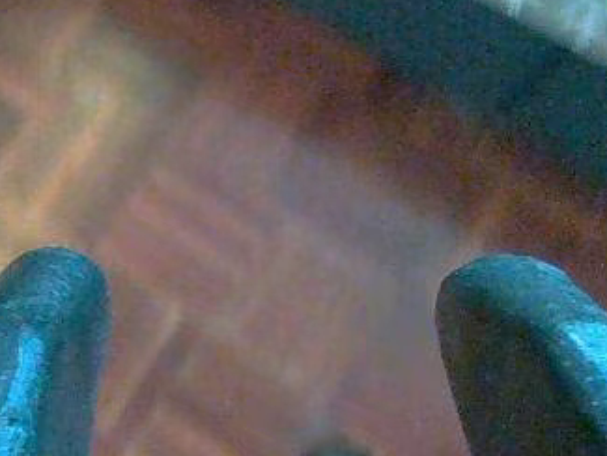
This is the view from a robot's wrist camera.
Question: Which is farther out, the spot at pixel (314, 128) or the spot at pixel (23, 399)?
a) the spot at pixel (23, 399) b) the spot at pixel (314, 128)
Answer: b

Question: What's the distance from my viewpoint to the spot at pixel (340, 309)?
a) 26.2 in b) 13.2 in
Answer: a

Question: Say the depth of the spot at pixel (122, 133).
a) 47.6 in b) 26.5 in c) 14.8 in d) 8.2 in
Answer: b

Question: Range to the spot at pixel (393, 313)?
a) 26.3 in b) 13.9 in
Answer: a

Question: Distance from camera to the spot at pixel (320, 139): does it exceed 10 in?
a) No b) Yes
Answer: b

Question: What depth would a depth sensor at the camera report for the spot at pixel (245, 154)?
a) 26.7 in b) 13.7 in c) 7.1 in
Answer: a

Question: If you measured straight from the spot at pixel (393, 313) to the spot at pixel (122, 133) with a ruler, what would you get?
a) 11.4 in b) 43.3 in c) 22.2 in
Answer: a

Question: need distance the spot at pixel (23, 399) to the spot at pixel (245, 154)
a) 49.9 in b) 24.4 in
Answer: b

